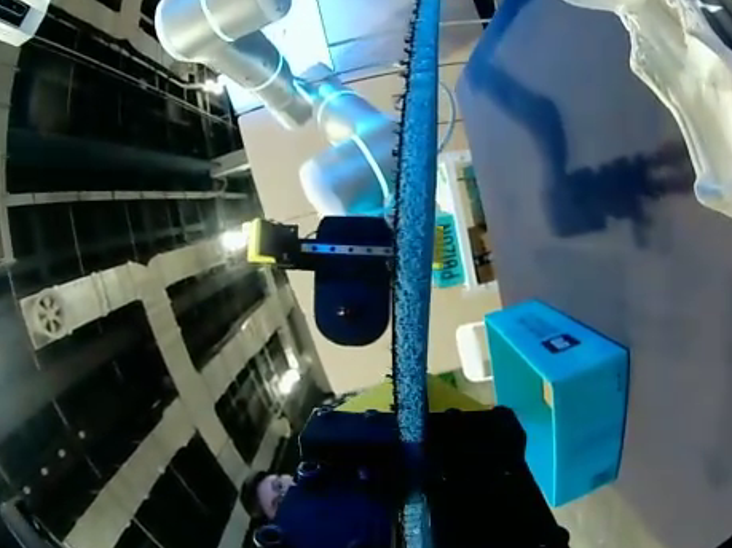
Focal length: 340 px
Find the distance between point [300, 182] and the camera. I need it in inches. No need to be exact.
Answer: 86 in
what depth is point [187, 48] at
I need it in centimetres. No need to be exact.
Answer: 33 cm
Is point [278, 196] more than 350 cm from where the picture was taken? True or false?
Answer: false
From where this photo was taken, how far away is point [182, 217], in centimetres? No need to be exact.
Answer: 547 cm
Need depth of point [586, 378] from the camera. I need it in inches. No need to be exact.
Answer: 15 in
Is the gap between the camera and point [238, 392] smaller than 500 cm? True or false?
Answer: false
